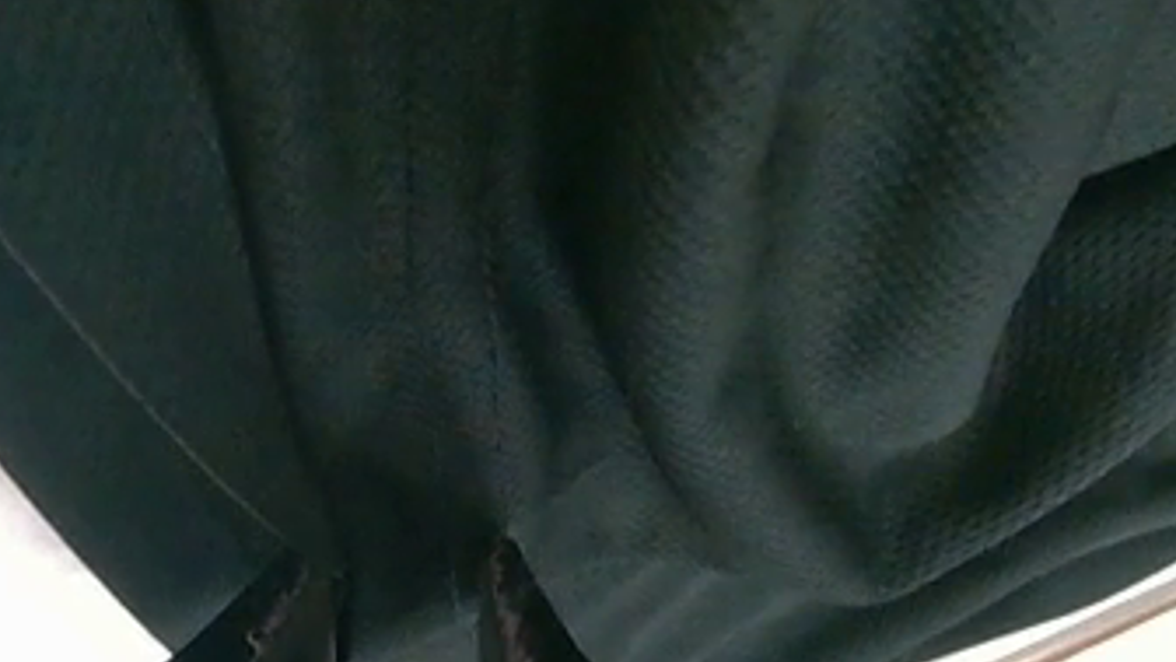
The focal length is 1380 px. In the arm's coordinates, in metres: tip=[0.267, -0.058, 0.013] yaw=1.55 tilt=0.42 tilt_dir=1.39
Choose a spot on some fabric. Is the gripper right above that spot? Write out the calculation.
Fabric: at (824, 92)
Spot straight below the gripper: (399, 555)
Gap right in the image ≈ 0.032 m
Gap up in the image ≈ 0.064 m
Image right, in the arm's axes = (cos(yaw), sin(yaw)) = (cos(1.55), sin(1.55)) = (0.021, 1.000)
Image up, in the arm's axes = (-sin(yaw), cos(yaw)) = (-1.000, 0.021)
Move = gap right × image right + gap up × image up = 0.032 × (0.021, 1.000) + 0.064 × (-1.000, 0.021) = (-0.063, 0.033) m
New position = tip + move = (0.267, -0.058) + (-0.063, 0.033) = (0.204, -0.025) m
Distance to move = √((-0.063)² + 0.033²) = 0.071 m
Lined up (within 0.02 m)? 0.071 ≥ 0.02, so no
